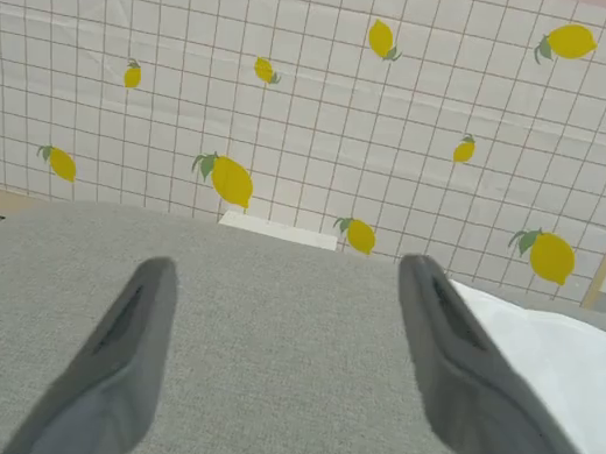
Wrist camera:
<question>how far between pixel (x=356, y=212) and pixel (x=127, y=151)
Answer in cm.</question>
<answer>45.1 cm</answer>
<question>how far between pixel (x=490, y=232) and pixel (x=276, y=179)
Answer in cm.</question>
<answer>39.5 cm</answer>
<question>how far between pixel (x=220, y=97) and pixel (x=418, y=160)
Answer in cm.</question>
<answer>36.5 cm</answer>
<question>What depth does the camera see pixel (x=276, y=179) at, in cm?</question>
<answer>105.7 cm</answer>
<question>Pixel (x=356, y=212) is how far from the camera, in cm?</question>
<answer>106.1 cm</answer>
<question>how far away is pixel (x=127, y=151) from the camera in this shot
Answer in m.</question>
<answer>1.079 m</answer>
